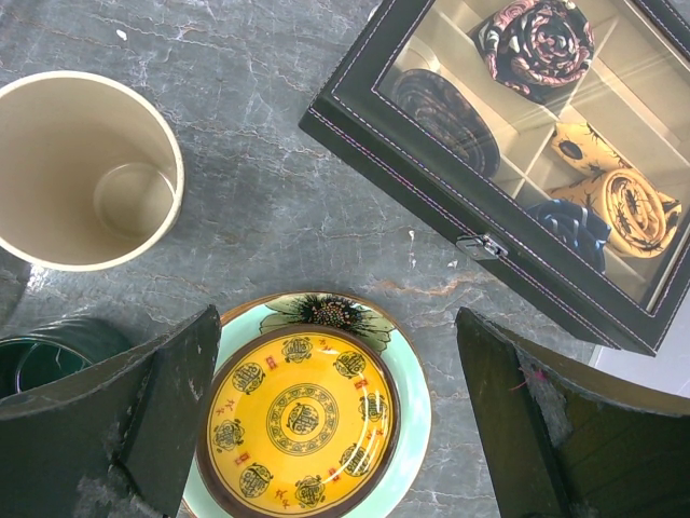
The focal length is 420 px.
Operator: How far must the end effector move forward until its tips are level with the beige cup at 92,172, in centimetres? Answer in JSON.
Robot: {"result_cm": 14.6}
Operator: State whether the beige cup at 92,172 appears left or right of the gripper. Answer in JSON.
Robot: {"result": "left"}
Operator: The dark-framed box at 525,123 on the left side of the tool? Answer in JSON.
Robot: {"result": false}
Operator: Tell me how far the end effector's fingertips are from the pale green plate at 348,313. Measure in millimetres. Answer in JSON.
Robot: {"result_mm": 171}
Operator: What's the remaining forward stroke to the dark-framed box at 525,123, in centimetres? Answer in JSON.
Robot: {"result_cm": 20.5}
